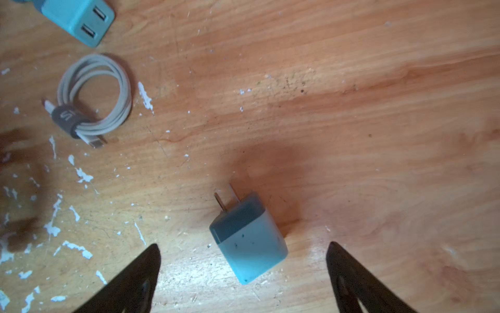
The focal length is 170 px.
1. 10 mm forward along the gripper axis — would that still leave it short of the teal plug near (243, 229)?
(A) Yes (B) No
A
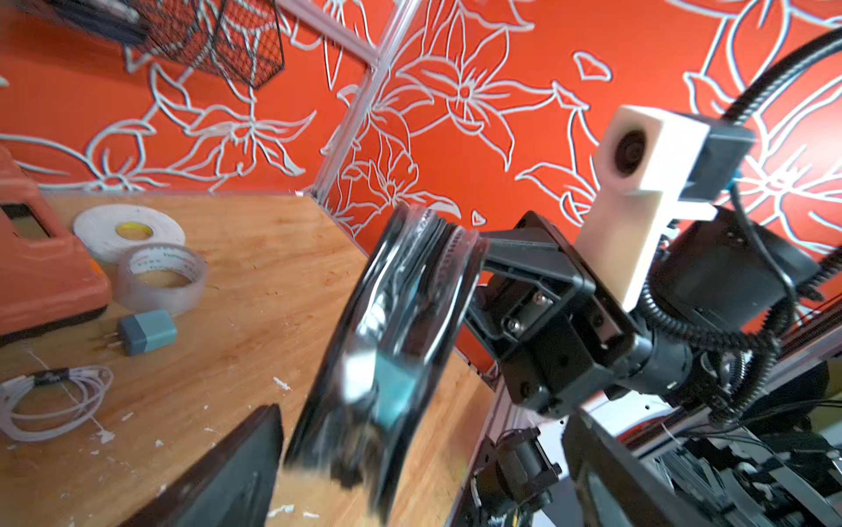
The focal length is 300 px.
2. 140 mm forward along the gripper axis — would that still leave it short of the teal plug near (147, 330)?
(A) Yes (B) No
A
